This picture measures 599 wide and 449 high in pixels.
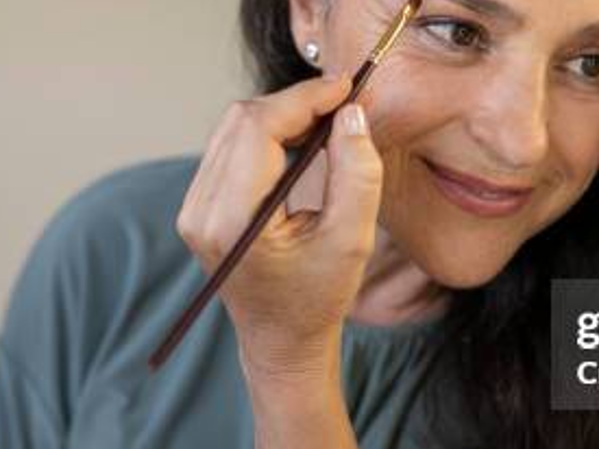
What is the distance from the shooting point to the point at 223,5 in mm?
2263

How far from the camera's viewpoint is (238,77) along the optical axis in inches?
57.7

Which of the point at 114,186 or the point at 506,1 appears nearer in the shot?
the point at 506,1

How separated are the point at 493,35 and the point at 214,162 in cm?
21

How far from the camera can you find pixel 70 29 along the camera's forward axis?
7.05 ft

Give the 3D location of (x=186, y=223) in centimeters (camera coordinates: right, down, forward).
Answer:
(-4, 0, 51)

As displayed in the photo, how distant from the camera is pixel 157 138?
7.39 feet

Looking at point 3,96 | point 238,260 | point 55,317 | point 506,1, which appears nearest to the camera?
point 238,260

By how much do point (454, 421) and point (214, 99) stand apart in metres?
1.50

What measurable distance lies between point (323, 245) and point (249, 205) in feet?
0.10

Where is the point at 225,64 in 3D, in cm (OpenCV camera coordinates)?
(-12, -26, 229)

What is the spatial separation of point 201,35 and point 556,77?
161cm

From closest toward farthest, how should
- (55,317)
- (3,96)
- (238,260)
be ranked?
(238,260)
(55,317)
(3,96)

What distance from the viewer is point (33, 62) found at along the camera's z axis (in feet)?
6.98

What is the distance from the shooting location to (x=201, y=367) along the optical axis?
883mm

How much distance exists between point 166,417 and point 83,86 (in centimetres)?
138

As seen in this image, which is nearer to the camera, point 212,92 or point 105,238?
point 105,238

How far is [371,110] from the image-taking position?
0.72 metres

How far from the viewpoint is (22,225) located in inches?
84.9

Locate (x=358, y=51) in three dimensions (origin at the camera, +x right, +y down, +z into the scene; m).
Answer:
(0.03, -0.09, 0.76)

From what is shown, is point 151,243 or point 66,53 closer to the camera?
point 151,243

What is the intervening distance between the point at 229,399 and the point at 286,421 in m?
0.31

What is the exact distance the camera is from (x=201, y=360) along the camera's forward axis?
2.89ft
